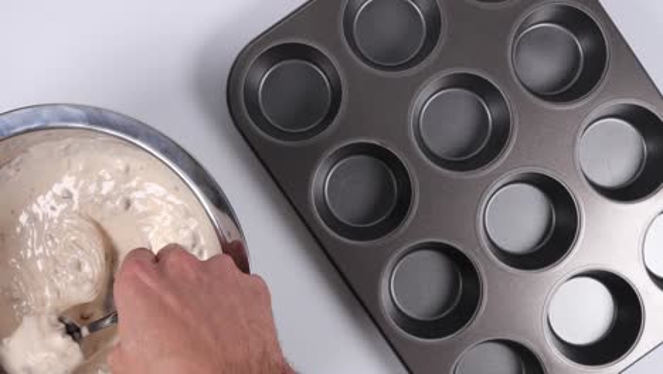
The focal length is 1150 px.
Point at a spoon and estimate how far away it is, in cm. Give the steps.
Position in the image: (88, 327)
Edge pixels: (65, 330), (116, 320)
Size in pixels = √((116 - 65)² + (330 - 320)²) = 52 px
Real size ≈ 4.0 cm
Distance from the camera = focal length · real size / size in pixels = 1150 · 4.0 / 52 = 88.5 cm
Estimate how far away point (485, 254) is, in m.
1.052
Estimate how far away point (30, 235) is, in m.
0.913
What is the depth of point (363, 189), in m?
1.093
